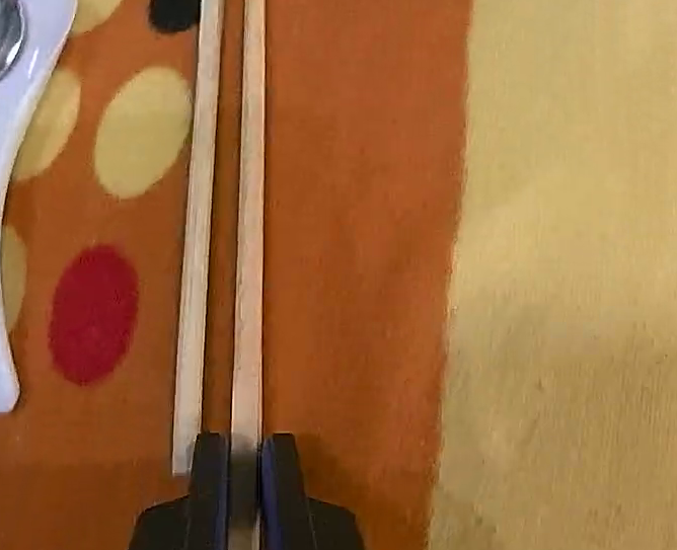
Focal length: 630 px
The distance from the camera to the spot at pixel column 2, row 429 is 14.1 cm.
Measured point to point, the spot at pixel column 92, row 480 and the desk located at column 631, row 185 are 14.0 cm apart.
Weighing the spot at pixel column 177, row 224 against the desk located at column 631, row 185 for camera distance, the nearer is the desk located at column 631, row 185.
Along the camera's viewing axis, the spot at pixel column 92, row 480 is 13.2 cm out.
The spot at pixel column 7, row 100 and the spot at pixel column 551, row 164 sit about 15.6 cm from each other.
